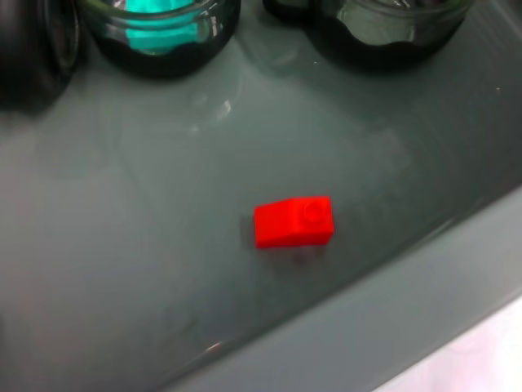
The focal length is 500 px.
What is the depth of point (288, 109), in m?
0.244
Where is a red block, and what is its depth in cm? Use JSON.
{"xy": [293, 222], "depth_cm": 19.7}
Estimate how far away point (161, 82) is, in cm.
24.5
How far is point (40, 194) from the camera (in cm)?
22.3
